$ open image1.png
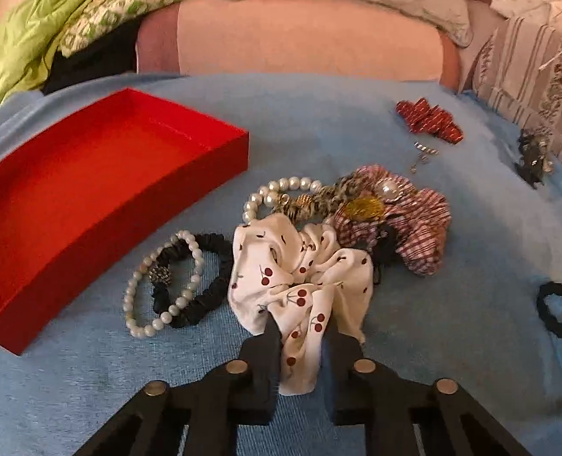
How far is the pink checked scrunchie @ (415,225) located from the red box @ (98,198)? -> 24.2 cm.
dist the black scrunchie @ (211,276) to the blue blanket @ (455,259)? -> 17.2 cm.
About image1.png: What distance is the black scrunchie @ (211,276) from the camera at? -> 15.2 cm.
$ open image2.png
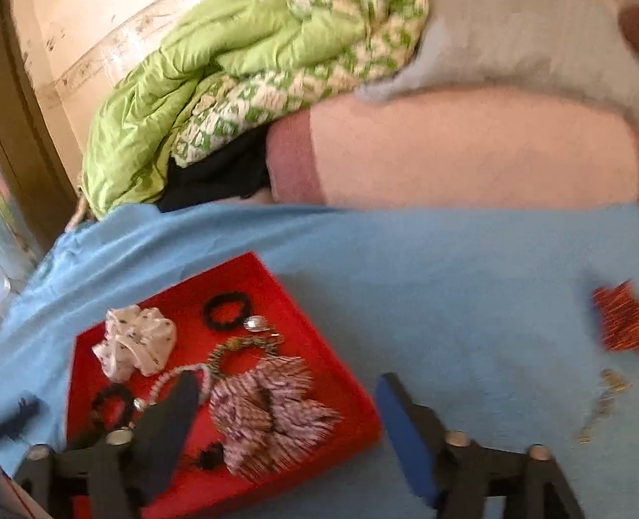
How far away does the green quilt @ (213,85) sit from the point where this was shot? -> 51.6 cm.
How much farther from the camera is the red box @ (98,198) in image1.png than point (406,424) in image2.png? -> 10.9 cm.
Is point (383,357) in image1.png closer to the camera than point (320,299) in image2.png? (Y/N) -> Y.
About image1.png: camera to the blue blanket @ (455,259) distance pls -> 17.0 cm.
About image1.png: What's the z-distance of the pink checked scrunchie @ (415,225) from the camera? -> 15.2 cm.
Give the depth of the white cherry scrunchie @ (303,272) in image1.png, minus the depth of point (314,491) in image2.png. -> -3.0 cm.
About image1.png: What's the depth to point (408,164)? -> 25.5 cm.
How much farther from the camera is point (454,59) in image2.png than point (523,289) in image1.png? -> 20.8 cm.
